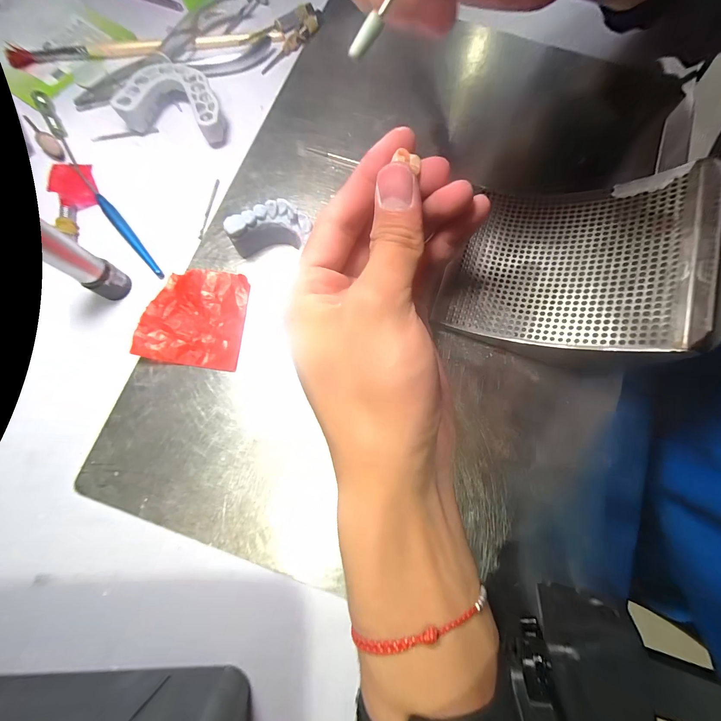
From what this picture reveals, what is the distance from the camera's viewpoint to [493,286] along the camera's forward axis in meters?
0.183

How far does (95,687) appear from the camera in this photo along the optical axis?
13.6 centimetres

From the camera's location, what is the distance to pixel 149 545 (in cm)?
16.3

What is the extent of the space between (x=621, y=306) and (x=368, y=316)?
12.6 cm

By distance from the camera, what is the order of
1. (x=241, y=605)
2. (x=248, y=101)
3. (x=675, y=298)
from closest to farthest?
(x=675, y=298) < (x=241, y=605) < (x=248, y=101)

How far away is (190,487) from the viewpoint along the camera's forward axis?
0.165 m

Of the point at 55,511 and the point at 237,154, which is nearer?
the point at 55,511

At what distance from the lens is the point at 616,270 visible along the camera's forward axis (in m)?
0.157

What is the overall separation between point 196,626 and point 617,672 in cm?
17.1

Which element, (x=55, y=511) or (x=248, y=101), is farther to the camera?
(x=248, y=101)

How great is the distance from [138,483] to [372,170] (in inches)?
7.58

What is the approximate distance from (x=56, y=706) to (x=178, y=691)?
4.7cm

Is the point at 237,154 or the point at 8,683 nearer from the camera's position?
the point at 8,683

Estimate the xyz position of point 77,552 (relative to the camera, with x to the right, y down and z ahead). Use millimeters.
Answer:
(-142, 97, 159)

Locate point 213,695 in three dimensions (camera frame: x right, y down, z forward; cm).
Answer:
(-5.9, 13.5, 12.7)

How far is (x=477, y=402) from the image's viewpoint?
178 mm

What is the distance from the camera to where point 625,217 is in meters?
0.164

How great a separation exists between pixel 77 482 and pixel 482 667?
0.202 m

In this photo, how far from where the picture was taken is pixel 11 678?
142 mm

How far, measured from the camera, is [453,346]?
18.5 centimetres

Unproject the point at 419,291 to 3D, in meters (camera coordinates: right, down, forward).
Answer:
(0.030, -0.036, 0.164)

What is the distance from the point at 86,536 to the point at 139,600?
0.042 m

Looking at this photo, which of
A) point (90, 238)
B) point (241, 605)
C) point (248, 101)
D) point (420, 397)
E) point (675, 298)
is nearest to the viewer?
point (420, 397)
